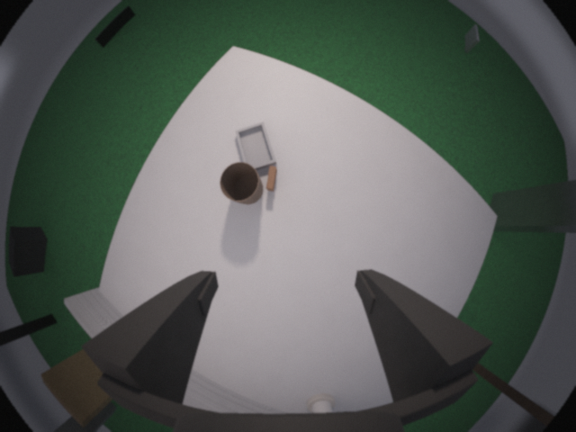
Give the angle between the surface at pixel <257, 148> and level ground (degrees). about 0 degrees
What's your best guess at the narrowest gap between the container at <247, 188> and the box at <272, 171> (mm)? about 8 mm
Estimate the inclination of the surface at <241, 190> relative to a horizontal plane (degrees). about 0 degrees
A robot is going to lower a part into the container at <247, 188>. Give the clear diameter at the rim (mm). about 75 mm
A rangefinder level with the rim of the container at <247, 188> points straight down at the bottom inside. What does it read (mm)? about 97 mm
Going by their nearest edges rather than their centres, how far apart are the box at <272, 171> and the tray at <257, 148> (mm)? about 10 mm
